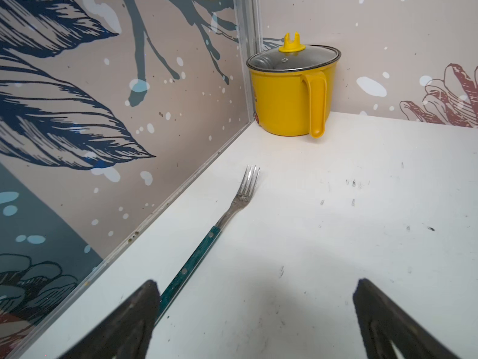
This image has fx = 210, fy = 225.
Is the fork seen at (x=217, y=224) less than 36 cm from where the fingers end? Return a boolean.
true
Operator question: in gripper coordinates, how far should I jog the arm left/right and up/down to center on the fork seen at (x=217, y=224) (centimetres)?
4.8 cm left and 8.7 cm down
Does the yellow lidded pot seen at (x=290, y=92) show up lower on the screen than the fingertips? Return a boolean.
false
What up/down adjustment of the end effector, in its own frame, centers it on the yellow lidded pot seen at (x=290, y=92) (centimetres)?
4.5 cm up
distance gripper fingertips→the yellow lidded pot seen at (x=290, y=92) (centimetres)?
30.6 cm
